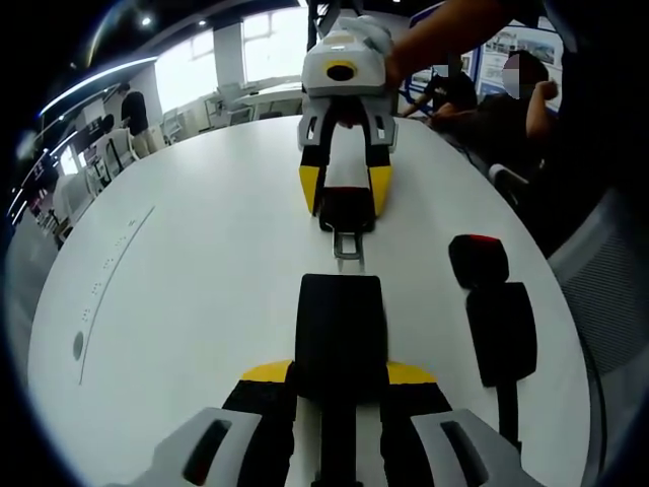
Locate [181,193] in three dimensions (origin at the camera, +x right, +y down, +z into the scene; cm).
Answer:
(-24.9, -10.9, 27.0)

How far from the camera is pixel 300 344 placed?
104mm

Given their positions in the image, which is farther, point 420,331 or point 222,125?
point 222,125

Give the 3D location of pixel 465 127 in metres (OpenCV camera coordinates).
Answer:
(0.603, -0.612, 0.709)

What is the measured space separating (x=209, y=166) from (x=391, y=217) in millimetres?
338

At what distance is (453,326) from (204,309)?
196mm

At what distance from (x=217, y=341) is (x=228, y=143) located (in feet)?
1.509

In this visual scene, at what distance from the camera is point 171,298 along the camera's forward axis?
0.153 m

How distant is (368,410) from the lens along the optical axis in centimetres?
10.6

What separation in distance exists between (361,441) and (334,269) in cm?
12.9

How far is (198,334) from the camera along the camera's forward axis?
13.5 cm

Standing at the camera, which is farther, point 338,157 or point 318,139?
point 338,157

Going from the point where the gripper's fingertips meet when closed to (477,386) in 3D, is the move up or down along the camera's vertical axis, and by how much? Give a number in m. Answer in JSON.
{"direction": "down", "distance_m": 0.030}

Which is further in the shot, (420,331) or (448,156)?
(448,156)

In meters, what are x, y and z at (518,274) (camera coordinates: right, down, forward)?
(0.195, 0.015, 0.166)

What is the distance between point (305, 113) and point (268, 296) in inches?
7.21

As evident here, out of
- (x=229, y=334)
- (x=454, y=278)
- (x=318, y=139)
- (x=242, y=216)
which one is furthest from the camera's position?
(x=242, y=216)

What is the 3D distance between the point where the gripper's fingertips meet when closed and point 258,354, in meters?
0.057

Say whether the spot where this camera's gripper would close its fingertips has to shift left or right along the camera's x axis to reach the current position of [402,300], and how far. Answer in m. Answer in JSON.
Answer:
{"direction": "right", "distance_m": 0.047}

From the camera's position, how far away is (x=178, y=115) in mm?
2505

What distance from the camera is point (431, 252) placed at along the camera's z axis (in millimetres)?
184

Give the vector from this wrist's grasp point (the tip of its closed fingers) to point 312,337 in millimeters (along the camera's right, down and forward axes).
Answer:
(-15, -19, -10)

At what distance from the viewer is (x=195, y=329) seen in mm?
137

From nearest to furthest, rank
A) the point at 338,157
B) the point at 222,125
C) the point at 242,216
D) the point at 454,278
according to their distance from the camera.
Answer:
the point at 454,278 < the point at 242,216 < the point at 338,157 < the point at 222,125

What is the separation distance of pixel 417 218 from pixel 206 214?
9.71 inches

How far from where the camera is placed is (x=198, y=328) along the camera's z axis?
13.8 centimetres

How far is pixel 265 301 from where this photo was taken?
155 millimetres
